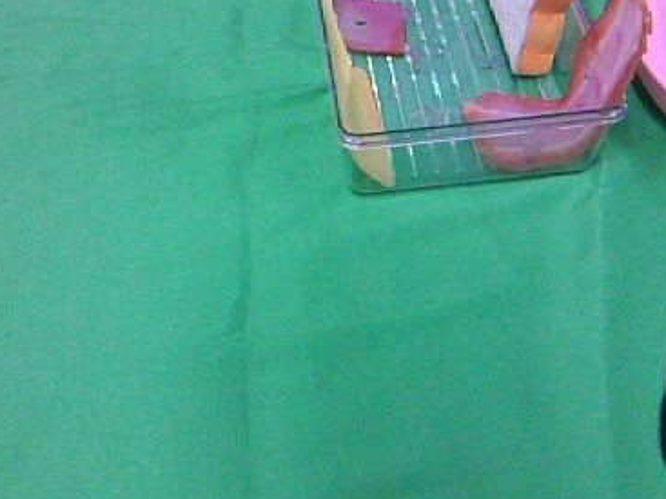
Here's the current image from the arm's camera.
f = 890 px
- fingertips to the bacon near (612, 48): 33 centimeters
